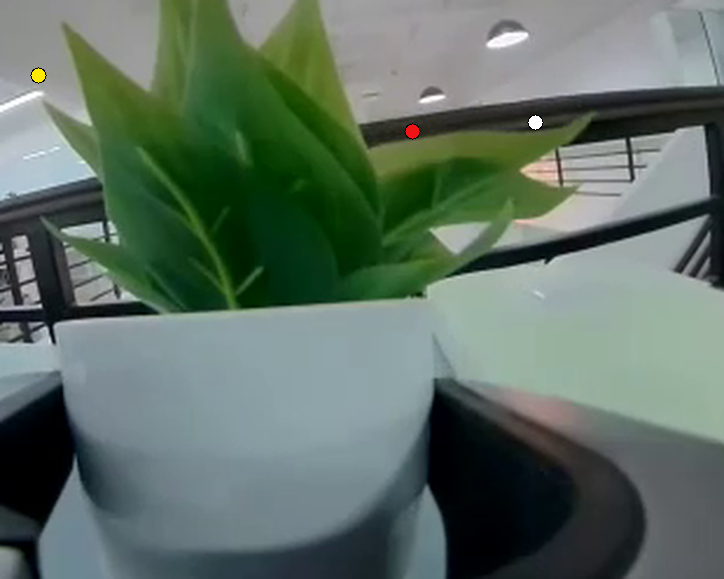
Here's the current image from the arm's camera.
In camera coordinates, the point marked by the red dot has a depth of 0.48 m.
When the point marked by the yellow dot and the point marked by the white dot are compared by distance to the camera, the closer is the point marked by the white dot.
